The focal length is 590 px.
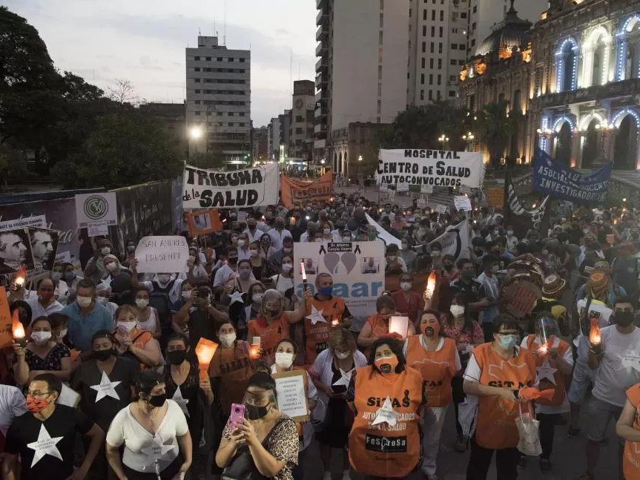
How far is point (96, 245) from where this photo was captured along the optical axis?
503 inches

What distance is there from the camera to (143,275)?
31.2 ft

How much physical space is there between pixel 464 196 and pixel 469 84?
61.5 m

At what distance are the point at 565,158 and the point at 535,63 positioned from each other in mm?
10237

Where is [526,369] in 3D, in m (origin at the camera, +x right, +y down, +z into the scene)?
(1.68, 1.05, 4.78)

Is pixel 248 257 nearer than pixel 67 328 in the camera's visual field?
No

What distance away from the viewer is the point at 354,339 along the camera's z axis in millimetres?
5376

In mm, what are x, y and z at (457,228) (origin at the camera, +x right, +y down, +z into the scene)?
(2712, -234, 11601)

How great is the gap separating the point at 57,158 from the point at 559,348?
42177 millimetres

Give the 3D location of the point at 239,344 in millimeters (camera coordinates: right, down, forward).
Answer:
(-773, 1010, 5693)

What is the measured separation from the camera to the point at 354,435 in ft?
14.9

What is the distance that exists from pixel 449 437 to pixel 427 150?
412 inches

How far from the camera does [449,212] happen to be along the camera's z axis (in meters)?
19.4

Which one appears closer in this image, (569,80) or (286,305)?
(286,305)

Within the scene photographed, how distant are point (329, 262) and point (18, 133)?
37.9 metres

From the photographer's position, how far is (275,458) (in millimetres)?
3613

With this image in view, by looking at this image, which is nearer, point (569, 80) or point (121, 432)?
point (121, 432)

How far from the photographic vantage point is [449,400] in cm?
549

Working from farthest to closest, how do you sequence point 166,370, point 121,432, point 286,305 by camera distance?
point 286,305
point 166,370
point 121,432

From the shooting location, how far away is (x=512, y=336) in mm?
4778

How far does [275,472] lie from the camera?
3.59 meters

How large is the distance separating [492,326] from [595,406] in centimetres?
246

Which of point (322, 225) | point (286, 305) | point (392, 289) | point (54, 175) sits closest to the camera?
point (286, 305)
